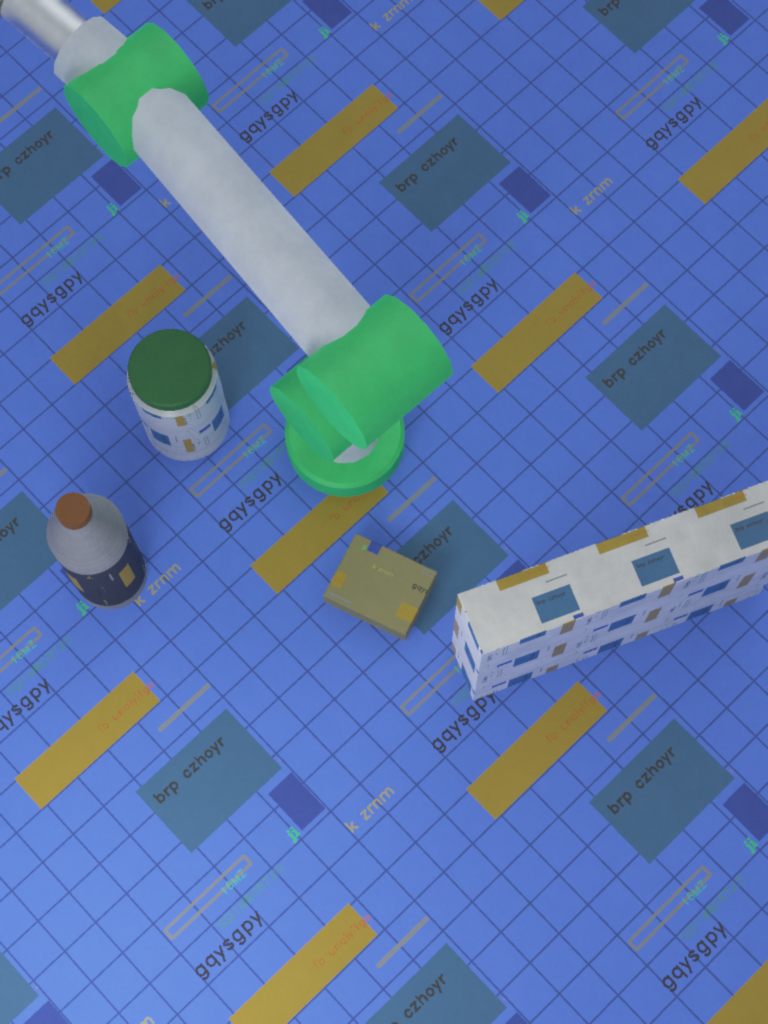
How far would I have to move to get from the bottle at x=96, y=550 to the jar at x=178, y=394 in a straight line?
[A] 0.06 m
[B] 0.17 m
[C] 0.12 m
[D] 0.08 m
B
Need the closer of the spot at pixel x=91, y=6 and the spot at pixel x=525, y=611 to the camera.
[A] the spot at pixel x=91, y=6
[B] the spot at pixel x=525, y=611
B
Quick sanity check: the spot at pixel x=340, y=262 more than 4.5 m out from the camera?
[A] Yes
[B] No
B
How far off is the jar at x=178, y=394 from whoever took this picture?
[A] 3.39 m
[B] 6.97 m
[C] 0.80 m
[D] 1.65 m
D
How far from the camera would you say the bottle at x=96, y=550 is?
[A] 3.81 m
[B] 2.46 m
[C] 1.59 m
C
